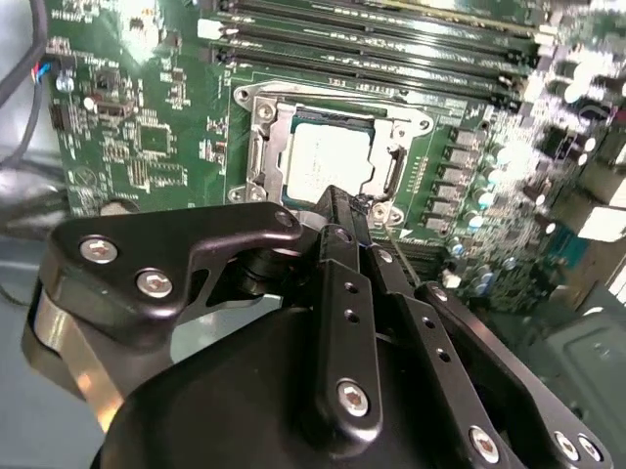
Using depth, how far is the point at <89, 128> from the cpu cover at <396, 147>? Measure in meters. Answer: 0.162 m
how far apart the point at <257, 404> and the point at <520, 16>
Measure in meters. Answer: 0.199 m
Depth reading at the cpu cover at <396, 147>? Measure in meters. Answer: 0.205 m
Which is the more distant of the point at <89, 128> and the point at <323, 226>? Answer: the point at <89, 128>
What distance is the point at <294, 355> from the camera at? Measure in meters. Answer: 0.076 m
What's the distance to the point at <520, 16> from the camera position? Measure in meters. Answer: 0.175 m
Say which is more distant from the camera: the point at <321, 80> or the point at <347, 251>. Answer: the point at <321, 80>
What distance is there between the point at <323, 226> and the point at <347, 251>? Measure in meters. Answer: 0.023 m
